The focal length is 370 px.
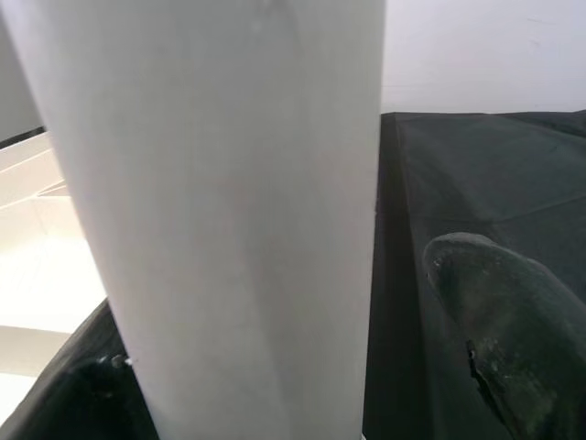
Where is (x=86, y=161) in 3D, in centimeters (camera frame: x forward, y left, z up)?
(5.1, 2.9, 0.7)

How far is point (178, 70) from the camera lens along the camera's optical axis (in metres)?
0.046

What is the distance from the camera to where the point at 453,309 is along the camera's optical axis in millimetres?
79

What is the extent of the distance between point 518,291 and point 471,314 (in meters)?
0.010

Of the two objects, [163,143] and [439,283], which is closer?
[163,143]

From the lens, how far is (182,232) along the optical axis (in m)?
0.053

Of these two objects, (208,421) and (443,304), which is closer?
(208,421)

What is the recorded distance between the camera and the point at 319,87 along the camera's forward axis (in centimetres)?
4.9

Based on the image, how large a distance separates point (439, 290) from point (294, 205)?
0.171 feet

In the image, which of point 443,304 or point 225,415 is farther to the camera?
point 443,304

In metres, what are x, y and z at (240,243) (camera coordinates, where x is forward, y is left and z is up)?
(0.053, 0.008, -0.004)

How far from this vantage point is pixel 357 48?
0.051 m

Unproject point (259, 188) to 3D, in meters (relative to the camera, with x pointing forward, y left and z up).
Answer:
(0.051, 0.005, 0.004)

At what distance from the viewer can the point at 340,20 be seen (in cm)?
4.7

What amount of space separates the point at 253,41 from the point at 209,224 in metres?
0.024

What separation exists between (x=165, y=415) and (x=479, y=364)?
0.191 feet

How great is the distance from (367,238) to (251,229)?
0.077ft

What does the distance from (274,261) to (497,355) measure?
45 mm

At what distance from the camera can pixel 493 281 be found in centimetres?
7.1

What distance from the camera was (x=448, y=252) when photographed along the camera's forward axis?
0.283 ft

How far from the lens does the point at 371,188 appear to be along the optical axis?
6.4 centimetres
